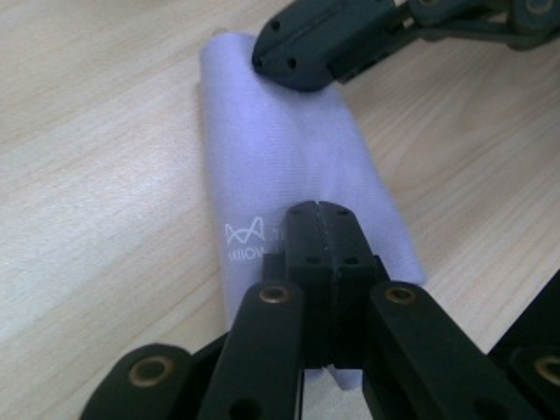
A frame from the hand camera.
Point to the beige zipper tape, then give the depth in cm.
Not in frame.

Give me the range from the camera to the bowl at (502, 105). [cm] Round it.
No bowl in this image.

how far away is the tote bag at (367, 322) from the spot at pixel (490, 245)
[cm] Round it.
Tote bag not visible.

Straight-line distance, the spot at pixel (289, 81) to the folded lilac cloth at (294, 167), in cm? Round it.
Approx. 2 cm.

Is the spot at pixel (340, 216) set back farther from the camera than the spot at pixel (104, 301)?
No.

